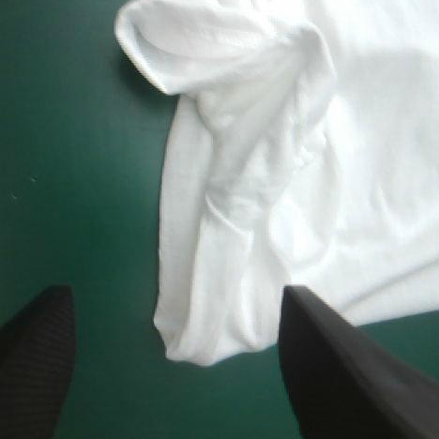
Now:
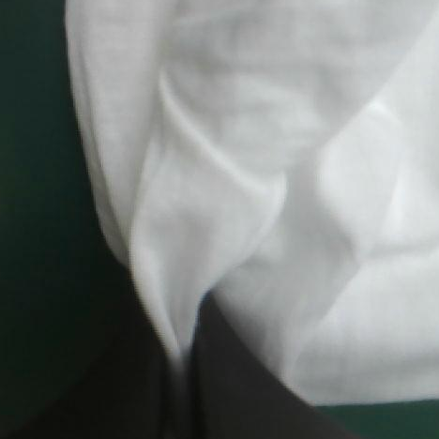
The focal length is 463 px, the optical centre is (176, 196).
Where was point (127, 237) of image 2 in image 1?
[190, 260]
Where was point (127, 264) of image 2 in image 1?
[190, 272]
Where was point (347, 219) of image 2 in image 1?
[277, 249]
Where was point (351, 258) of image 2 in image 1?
[281, 265]
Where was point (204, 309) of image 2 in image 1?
on the gripper
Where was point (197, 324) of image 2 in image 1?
on the gripper
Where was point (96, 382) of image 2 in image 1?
on the gripper
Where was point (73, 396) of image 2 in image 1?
on the gripper
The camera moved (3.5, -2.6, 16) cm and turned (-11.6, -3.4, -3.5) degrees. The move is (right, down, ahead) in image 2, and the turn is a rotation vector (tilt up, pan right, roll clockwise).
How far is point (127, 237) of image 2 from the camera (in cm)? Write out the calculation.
Same point in image 1: (190, 260)
Lens distortion: small
With the camera's turn undone = (190, 260) rotated by (11.6, 3.4, 3.5) degrees = (216, 167)
Parallax in x = 216 - 127 = 89 px
Pixels from centre = 216 - 176 = 40 px
Depth = (focal length · move right - pixels from centre · move ahead) / parallax = (463 · 3.5 - 40 · 16) / 89 = (1620.5 - 640) / 89 = 980.5 / 89 = 11.0 cm
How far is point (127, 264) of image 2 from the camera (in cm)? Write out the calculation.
Same point in image 1: (190, 272)
Lens distortion: small
With the camera's turn undone = (190, 272) rotated by (11.6, 3.4, 3.5) degrees = (216, 179)
Parallax in x = 216 - 127 = 89 px
Pixels from centre = 216 - 176 = 40 px
Depth = (focal length · move right - pixels from centre · move ahead) / parallax = (463 · 3.5 - 40 · 16) / 89 = (1620.5 - 640) / 89 = 980.5 / 89 = 11.0 cm
